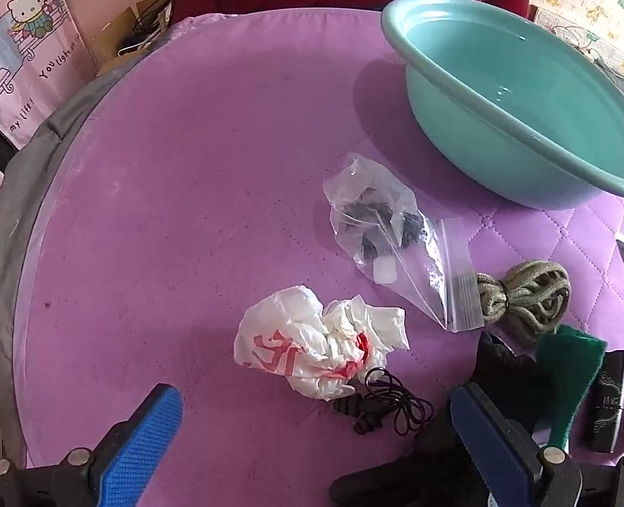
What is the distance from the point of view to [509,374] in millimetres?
133

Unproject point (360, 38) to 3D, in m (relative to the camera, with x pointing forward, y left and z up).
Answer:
(0.348, -0.060, 0.278)

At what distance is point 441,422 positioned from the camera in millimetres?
146

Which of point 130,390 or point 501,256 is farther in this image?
point 501,256

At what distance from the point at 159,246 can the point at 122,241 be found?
0.035m

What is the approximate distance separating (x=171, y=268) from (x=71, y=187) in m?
0.155

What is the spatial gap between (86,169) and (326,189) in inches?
9.44

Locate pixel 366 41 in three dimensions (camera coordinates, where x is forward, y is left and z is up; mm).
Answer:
(344, -67, 271)

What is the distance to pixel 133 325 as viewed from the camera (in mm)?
190

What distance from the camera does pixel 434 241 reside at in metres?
0.154

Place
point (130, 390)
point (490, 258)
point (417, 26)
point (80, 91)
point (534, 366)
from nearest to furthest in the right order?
point (534, 366)
point (130, 390)
point (490, 258)
point (417, 26)
point (80, 91)

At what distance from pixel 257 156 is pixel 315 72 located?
0.136 metres

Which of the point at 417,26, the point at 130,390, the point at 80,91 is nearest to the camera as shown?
the point at 130,390

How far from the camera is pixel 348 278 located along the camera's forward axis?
0.673 ft

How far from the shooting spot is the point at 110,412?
164mm

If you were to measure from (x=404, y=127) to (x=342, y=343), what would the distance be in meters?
0.210

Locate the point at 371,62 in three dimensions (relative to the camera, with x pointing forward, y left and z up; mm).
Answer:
(319, -66, 219)

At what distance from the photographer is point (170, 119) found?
0.902 ft

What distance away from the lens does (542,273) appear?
0.572ft

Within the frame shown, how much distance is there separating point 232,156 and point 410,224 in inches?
6.33

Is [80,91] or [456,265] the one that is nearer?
[456,265]

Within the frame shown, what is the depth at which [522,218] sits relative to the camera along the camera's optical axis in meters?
0.229
